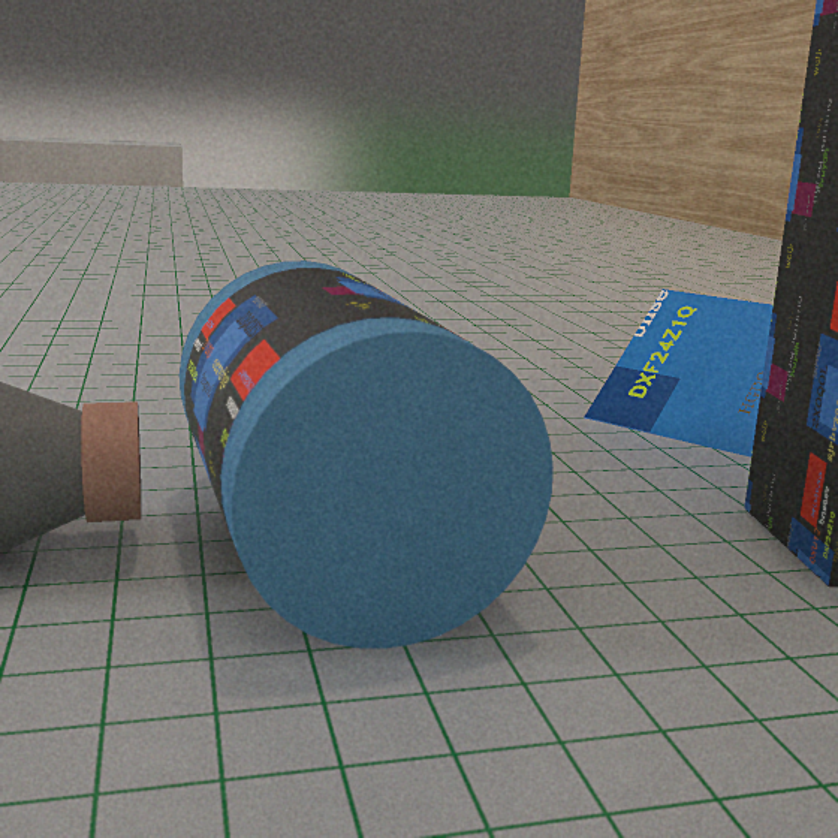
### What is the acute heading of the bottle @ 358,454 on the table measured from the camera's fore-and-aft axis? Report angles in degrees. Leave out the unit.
19

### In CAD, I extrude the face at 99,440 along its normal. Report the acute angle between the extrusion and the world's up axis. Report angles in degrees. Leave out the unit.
51

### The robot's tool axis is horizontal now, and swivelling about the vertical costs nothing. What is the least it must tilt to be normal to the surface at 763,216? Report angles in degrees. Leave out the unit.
0

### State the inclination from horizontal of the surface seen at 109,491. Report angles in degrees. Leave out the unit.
80

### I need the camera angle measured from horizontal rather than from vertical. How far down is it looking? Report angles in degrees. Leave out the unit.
16

